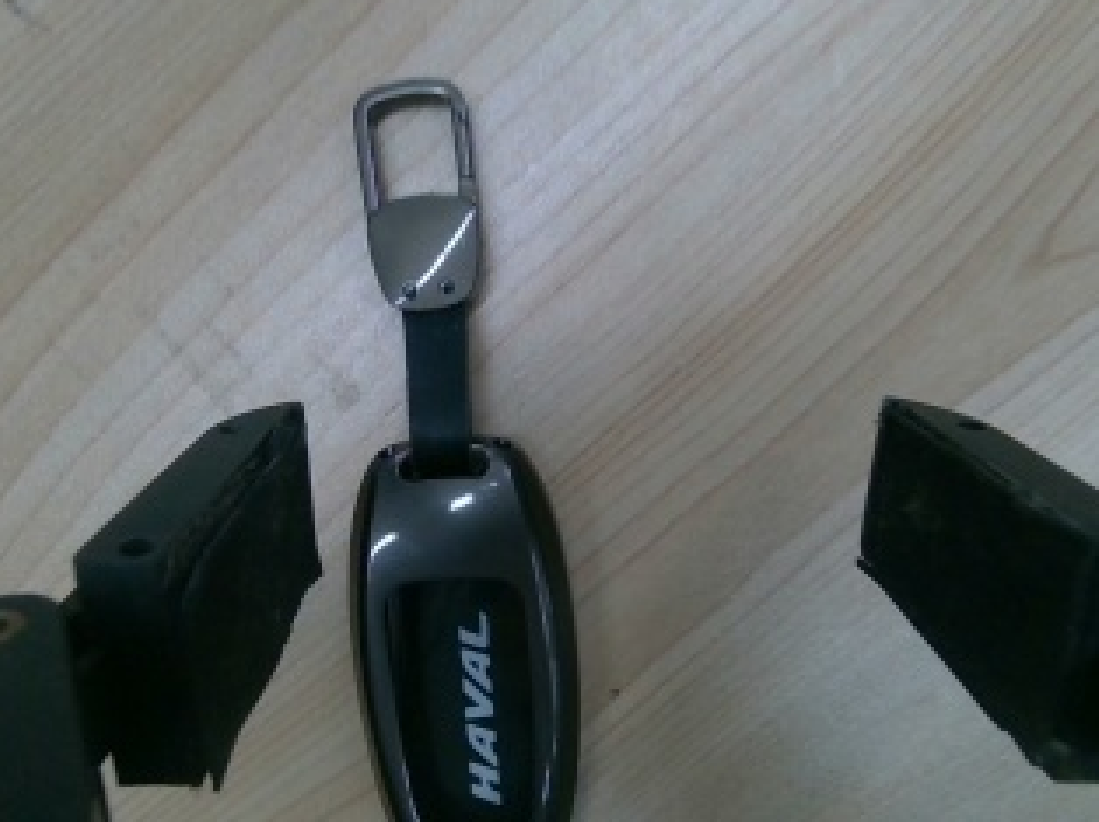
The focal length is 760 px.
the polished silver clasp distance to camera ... 5 inches
